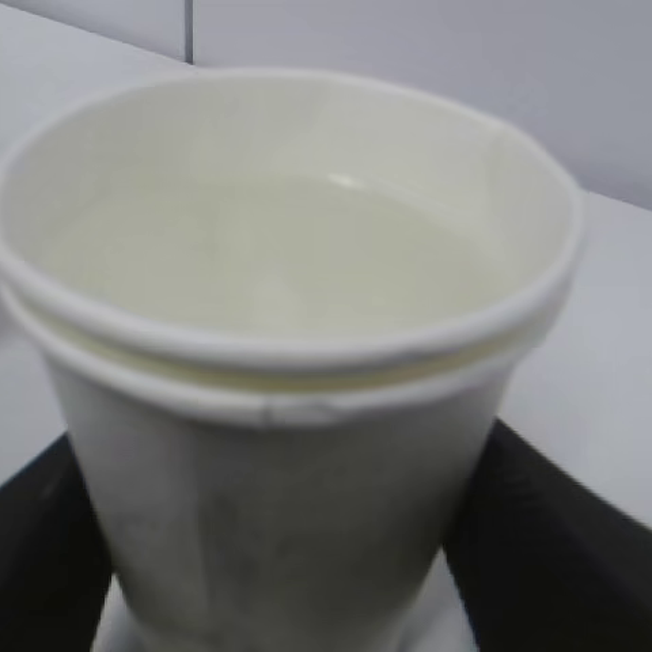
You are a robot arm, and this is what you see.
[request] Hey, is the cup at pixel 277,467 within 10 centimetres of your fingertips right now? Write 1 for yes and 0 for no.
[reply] 1
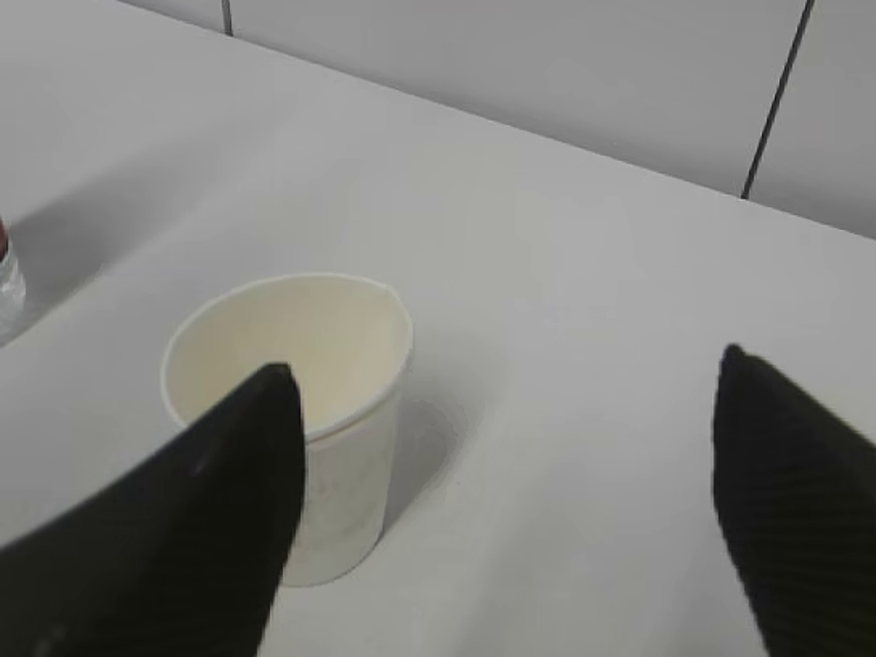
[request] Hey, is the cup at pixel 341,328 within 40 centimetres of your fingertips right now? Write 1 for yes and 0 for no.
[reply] 1
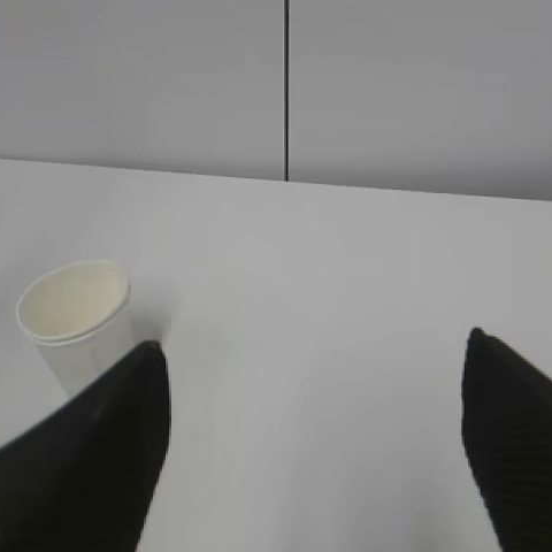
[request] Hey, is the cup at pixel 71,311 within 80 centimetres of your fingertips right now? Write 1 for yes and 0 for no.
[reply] 1
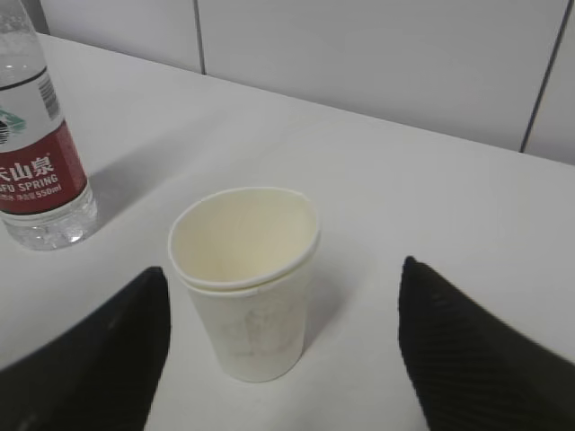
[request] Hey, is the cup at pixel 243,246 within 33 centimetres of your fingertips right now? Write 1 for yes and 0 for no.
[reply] 1
